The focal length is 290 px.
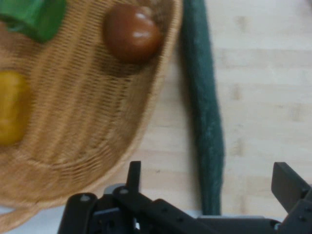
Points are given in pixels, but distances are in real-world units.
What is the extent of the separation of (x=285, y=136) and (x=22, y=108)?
1.069ft

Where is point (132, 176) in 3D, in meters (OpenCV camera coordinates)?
(-0.012, 0.030, 0.149)

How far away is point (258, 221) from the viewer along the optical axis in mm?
108

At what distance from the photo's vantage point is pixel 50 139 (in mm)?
381

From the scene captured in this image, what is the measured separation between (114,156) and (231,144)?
0.478ft

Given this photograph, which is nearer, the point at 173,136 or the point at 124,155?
the point at 124,155

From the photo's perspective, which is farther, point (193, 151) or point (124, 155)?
point (193, 151)

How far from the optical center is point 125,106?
382mm

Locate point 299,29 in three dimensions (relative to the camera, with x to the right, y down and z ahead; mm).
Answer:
(190, -116, 397)

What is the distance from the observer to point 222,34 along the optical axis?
15.80 inches

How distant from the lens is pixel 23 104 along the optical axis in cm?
36.4

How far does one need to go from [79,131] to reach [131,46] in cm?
12.8

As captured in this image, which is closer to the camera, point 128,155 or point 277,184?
point 277,184

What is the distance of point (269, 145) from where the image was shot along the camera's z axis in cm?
36.8

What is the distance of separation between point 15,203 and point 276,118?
12.93 inches

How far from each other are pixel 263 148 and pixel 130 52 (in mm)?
201

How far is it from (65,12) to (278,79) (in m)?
0.298

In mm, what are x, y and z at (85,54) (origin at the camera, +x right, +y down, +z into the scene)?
(-96, -85, 401)

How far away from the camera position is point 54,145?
379 millimetres

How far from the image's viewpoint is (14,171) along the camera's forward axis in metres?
0.372

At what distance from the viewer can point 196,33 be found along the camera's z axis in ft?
1.200

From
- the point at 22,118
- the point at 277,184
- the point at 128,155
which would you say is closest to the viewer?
the point at 277,184

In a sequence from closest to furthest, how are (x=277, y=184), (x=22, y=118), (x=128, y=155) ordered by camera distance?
(x=277, y=184) < (x=128, y=155) < (x=22, y=118)
